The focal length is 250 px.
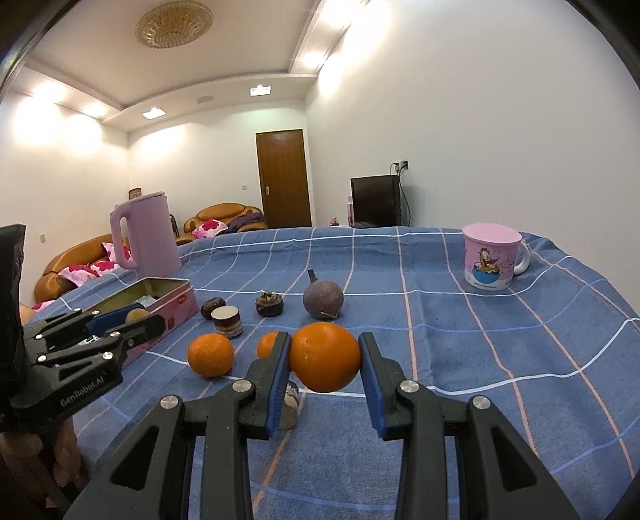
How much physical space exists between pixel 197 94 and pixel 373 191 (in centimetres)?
343.0

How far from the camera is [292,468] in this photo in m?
0.118

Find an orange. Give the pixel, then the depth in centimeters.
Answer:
(325, 357), 10.1 centimeters

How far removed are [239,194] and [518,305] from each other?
4.540 m

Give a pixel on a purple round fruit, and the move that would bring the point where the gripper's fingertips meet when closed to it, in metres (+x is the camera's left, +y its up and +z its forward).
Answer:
(323, 299), offset (0.001, 0.009, 0.151)

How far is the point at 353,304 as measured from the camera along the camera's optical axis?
0.320 meters

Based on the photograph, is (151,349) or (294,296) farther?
(294,296)

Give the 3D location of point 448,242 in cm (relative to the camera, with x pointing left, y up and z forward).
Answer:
(-23.8, 6.3, 41.9)

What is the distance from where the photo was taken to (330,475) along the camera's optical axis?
0.365 feet

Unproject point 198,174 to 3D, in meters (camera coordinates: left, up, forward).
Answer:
(2.263, 1.836, 3.795)

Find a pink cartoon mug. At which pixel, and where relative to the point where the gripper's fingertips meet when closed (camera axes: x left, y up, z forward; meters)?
[492,256], offset (-0.243, 0.064, 0.164)

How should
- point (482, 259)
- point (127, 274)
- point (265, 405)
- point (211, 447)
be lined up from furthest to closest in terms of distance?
point (127, 274)
point (482, 259)
point (265, 405)
point (211, 447)

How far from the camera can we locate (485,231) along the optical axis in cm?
32.3

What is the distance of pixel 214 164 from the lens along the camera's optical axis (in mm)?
3831

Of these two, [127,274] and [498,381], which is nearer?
[498,381]

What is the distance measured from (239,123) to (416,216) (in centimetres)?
388.5

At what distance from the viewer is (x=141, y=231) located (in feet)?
1.559

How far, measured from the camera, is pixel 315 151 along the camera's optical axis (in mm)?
3827

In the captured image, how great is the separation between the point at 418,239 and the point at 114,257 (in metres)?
3.339

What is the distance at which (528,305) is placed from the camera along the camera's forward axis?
24.6 centimetres
